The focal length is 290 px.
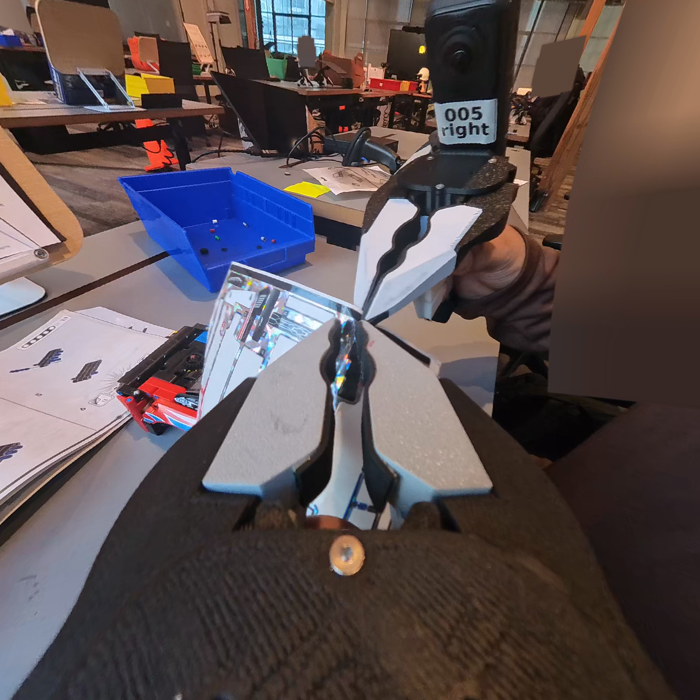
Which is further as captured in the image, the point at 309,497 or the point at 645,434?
the point at 645,434

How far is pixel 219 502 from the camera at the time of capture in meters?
0.06

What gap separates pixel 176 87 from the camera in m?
3.42

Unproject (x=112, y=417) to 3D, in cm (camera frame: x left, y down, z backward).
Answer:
(23.1, 6.6, -28.6)

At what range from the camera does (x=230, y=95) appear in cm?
72.9

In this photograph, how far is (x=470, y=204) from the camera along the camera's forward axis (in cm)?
18.2

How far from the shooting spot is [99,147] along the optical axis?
1396mm

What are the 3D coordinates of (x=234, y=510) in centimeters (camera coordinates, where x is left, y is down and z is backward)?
(2.3, 3.3, -6.0)

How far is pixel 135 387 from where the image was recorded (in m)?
0.27

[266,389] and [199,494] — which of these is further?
[266,389]

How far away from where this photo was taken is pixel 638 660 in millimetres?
42

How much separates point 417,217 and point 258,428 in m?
0.17

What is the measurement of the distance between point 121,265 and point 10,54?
5955 mm

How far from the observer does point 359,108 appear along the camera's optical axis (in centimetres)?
367.3

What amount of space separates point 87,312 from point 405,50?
691.3cm

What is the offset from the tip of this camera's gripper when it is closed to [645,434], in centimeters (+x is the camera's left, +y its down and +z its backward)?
(-21.6, 7.7, -6.3)

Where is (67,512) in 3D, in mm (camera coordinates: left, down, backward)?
(220, 127, -229)

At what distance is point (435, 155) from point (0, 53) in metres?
6.40

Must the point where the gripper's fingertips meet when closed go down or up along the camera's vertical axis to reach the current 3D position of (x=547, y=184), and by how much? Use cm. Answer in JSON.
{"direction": "up", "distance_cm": 173.1}

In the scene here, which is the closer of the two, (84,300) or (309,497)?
(309,497)

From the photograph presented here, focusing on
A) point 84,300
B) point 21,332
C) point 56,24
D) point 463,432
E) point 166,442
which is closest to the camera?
point 463,432

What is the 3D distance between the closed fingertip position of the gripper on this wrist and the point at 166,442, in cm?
23.7

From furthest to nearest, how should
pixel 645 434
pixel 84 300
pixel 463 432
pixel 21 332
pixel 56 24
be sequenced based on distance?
pixel 56 24
pixel 84 300
pixel 21 332
pixel 645 434
pixel 463 432

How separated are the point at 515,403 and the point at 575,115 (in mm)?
3335

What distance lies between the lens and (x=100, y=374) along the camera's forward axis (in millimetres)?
326

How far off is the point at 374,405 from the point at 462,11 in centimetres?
19.8

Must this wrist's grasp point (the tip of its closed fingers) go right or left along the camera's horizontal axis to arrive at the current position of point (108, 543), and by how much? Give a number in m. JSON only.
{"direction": "left", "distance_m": 0.045}
